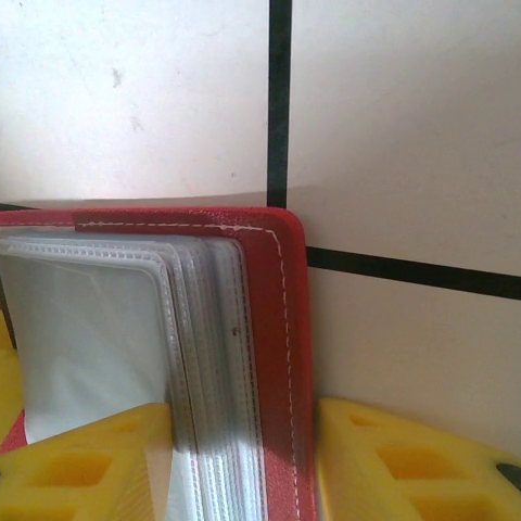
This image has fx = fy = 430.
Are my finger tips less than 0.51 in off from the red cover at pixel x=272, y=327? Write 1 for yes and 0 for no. 0
